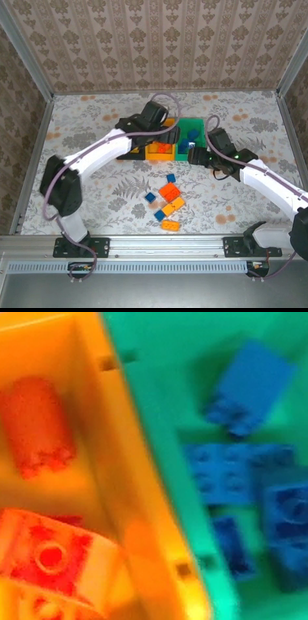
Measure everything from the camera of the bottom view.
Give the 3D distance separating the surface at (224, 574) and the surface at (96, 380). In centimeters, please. about 9.3 centimeters
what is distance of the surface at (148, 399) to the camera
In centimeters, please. about 20.9 centimeters
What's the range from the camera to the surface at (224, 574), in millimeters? about 194 millimeters
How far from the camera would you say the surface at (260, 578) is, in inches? about 10.8 inches
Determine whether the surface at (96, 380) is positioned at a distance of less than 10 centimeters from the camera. no
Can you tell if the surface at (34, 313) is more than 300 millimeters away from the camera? no
